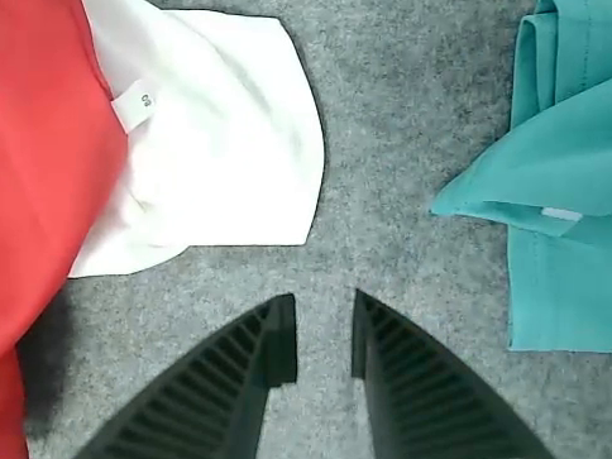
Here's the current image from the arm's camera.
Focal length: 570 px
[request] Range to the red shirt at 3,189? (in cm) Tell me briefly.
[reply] Around 21.5 cm.
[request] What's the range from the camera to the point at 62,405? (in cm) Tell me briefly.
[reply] Around 27.1 cm.
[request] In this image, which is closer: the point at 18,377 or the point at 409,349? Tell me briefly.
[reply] I'd say the point at 409,349.
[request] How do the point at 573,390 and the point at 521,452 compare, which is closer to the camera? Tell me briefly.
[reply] It's the point at 521,452.
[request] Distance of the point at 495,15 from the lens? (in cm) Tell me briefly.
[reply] It's about 22.5 cm away.
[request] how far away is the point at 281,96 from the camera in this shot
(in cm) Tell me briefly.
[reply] I'd estimate 23.1 cm.
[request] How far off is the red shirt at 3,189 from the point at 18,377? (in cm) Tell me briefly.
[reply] Roughly 7.7 cm in a straight line.
